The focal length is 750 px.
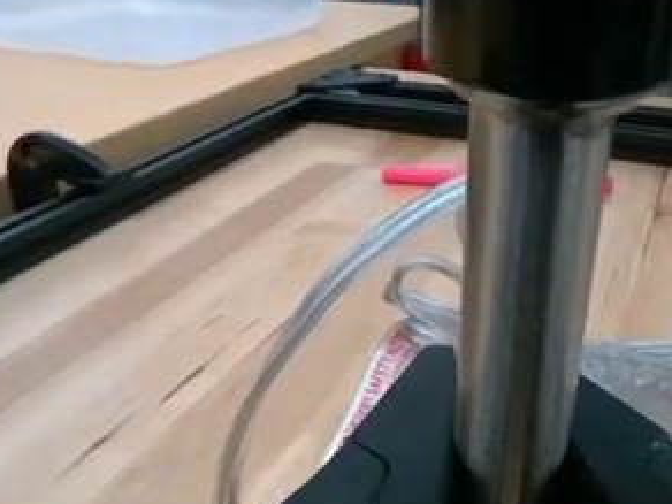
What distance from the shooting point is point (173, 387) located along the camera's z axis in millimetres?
264

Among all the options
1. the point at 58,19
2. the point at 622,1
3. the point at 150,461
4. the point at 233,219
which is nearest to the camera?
the point at 622,1

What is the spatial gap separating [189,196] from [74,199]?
0.057 m

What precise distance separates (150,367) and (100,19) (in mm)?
489

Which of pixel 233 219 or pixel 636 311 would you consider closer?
pixel 636 311

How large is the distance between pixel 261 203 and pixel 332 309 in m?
0.114

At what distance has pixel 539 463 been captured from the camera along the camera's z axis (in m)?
0.068

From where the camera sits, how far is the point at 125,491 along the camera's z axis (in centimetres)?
22.2

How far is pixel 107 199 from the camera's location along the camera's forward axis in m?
0.397

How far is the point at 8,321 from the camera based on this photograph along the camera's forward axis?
1.016 feet

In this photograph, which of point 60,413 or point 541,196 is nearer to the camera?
point 541,196

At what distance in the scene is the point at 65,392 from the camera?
0.872 feet

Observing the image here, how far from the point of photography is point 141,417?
252 mm

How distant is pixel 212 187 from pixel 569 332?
0.369m

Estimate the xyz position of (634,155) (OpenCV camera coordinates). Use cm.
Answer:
(17.8, -5.8, 42.7)

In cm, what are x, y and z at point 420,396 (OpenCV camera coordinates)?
(1.0, 1.7, 8.6)

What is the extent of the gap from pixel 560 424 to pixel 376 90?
48.3cm

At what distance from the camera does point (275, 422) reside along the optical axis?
0.244m

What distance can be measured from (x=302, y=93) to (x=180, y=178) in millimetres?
140

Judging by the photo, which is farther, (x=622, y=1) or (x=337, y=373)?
(x=337, y=373)

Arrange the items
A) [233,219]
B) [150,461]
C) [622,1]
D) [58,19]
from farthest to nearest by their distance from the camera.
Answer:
[58,19] > [233,219] > [150,461] > [622,1]

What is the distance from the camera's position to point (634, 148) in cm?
42.4

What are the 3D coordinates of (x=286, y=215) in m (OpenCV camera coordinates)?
(-0.024, -0.019, 0.385)
